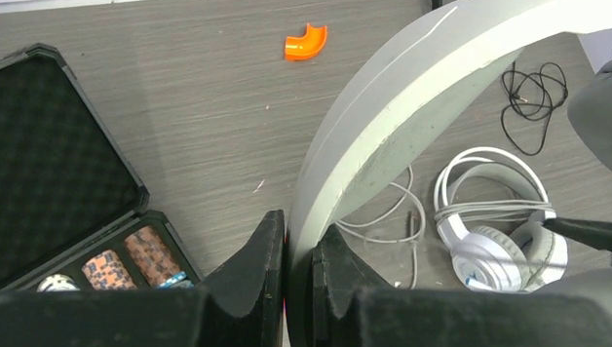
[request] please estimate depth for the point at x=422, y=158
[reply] 673 millimetres
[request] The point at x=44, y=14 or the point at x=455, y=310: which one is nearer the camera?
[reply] the point at x=455, y=310
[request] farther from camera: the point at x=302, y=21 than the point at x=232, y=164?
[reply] yep
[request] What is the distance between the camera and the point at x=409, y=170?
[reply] 659 millimetres
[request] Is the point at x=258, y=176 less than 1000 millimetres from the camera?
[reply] yep
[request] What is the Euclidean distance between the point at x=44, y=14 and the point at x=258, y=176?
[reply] 400 millimetres
